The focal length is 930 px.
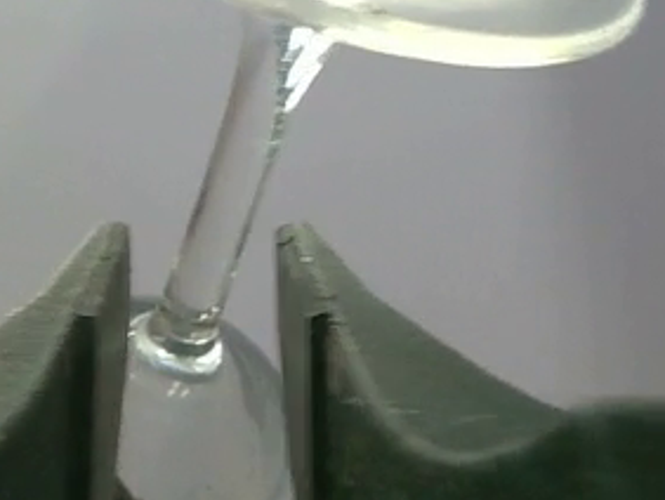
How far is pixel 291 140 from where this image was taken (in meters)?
0.79

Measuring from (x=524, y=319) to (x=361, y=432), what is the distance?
28.76 inches

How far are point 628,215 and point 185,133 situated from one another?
375 mm

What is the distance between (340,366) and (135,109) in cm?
73.0

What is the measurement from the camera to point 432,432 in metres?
0.07

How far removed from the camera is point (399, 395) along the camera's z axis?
83mm

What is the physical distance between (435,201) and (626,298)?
17.0cm

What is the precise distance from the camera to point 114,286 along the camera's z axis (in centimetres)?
11.5

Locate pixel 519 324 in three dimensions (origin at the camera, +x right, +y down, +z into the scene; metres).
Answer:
(0.149, 0.058, 0.784)

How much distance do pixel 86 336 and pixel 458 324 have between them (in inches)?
27.46

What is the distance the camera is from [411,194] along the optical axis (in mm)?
790

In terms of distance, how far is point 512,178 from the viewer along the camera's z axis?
2.615 ft

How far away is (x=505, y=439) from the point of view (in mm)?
70

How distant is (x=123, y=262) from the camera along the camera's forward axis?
12.5 cm

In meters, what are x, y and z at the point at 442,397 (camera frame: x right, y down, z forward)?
(0.009, 0.012, 0.083)

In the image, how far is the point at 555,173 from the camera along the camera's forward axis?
79.9cm

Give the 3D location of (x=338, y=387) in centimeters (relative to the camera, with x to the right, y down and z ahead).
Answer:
(0.0, 1.3, 8.8)
